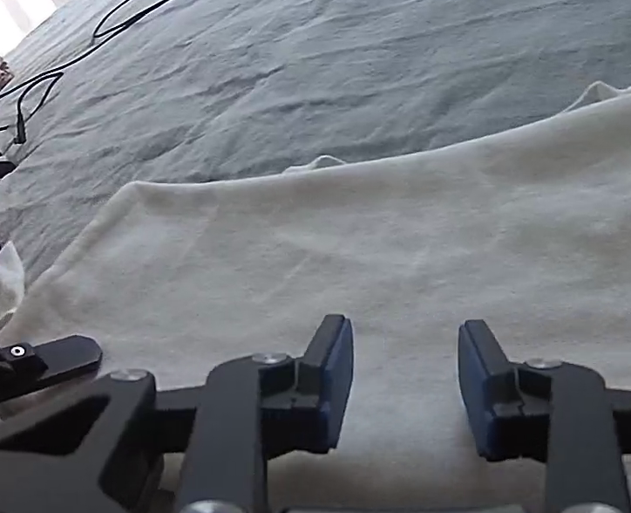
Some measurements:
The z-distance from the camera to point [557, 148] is 0.218 m.
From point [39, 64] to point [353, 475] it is 1.017 m.
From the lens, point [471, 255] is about 0.195 m away.
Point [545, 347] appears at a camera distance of 0.172 m.
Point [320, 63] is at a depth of 0.410 m.
